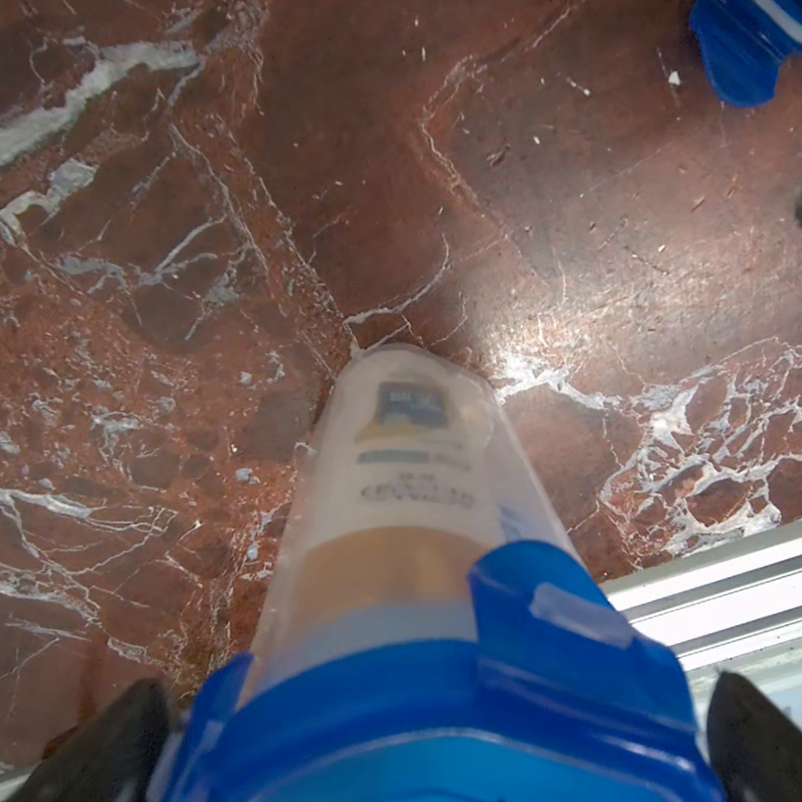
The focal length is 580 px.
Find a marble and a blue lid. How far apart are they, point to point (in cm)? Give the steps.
Marble: at (67, 148), depth ≈ 17.1 cm
Blue lid: at (439, 767), depth ≈ 6.4 cm
Offset across the image ≈ 15.2 cm
Depth offset = 17.1 - 6.4 = 10.7 cm
Distance = √(offset across the image² + depth offset²) = √(15.2² + 10.7²) = 18.6 cm
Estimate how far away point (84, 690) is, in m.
0.26
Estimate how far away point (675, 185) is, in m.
0.19
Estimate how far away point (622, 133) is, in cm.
18.1
